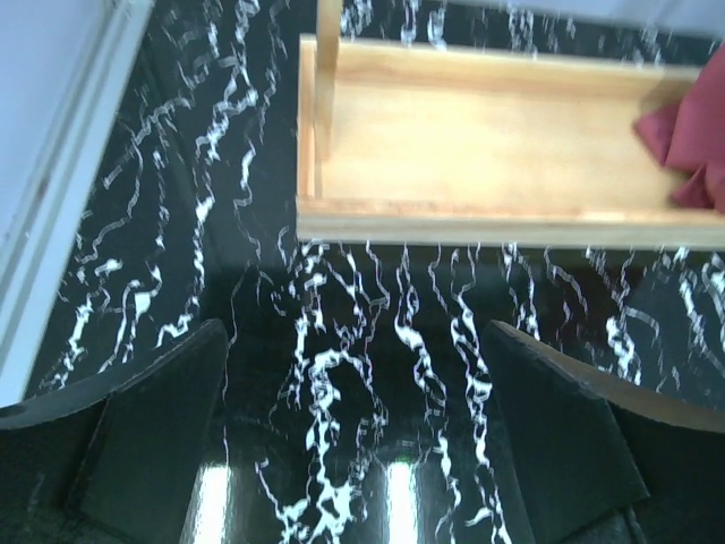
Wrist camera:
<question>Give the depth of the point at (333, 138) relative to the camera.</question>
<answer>49.6cm</answer>
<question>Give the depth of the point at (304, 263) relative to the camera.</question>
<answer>43.2cm</answer>
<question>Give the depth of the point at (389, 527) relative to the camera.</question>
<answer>34.4cm</answer>
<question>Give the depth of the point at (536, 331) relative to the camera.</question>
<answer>43.4cm</answer>
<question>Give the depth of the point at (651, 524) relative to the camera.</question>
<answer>6.9cm</answer>
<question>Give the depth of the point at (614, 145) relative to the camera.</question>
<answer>55.5cm</answer>
